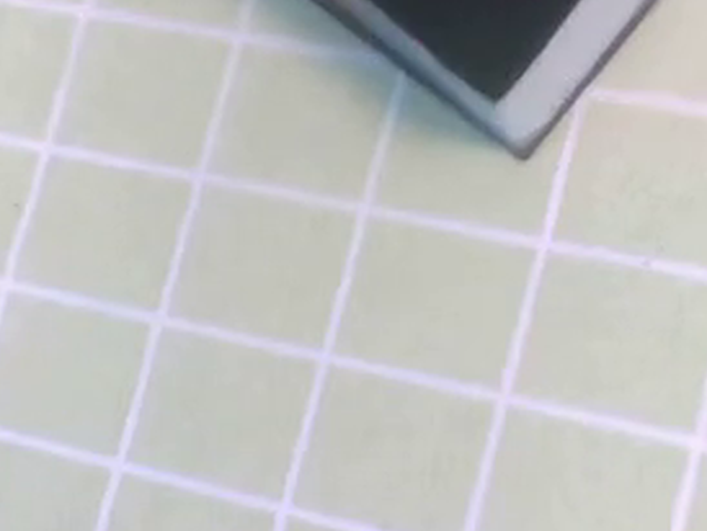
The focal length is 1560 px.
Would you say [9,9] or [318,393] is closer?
[318,393]

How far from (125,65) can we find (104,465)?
0.112 meters

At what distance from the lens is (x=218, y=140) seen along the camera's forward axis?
16.89 inches

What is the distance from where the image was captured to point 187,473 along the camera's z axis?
412 mm

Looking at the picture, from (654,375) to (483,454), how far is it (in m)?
0.047

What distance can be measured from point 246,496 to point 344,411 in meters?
0.034

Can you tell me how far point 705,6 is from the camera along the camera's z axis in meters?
0.404

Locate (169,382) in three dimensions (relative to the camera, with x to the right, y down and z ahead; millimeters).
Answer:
(-49, 31, 416)

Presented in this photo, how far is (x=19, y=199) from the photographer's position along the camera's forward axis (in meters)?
0.444

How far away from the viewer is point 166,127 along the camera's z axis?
0.435 m

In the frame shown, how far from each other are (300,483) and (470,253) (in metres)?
0.075

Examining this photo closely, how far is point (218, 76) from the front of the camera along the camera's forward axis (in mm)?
434

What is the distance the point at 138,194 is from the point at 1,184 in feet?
0.141

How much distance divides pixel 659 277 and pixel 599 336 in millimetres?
21

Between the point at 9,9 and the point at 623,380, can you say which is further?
the point at 9,9

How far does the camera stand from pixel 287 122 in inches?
16.76

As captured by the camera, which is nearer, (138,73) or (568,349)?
(568,349)

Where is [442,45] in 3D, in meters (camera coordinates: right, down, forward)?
(0.021, -0.053, 0.379)

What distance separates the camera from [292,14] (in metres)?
0.433

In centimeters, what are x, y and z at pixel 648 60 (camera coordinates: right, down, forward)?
(7.6, -5.3, 40.5)

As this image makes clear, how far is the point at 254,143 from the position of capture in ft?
1.397
